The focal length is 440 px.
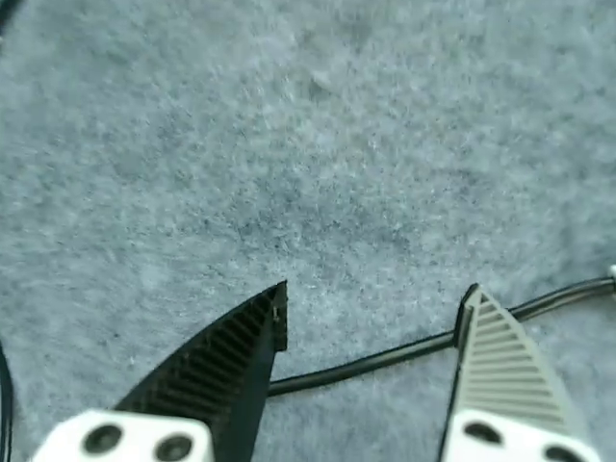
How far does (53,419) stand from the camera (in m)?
0.17

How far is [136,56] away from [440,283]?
0.12 meters

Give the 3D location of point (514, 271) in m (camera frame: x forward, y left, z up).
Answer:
(0.141, -0.069, -0.014)

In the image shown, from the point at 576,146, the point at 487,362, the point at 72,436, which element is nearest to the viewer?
the point at 72,436

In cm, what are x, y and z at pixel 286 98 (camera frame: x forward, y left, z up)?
(14.0, 0.5, 4.1)

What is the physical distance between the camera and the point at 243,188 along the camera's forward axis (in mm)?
146

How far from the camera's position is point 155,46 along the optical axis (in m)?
0.14

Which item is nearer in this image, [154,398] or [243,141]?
[154,398]

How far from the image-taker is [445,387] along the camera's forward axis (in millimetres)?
149

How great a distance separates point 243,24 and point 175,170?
2.04 inches

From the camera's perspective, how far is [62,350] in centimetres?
16.5

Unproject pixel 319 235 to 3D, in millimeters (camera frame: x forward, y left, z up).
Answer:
(146, -6, -3)

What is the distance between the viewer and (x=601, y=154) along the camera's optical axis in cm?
13.2

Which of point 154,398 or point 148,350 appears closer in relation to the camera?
point 154,398

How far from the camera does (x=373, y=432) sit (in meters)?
0.15

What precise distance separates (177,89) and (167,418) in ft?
0.34

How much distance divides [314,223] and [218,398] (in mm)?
71

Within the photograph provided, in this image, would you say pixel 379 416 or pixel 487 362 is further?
pixel 379 416

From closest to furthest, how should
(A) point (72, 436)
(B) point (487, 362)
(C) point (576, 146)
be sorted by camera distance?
(A) point (72, 436), (B) point (487, 362), (C) point (576, 146)

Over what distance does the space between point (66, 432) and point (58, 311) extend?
0.10m

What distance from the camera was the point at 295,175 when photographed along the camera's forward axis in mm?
143

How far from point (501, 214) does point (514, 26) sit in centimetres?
5.6

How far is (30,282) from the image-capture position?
16.2 cm
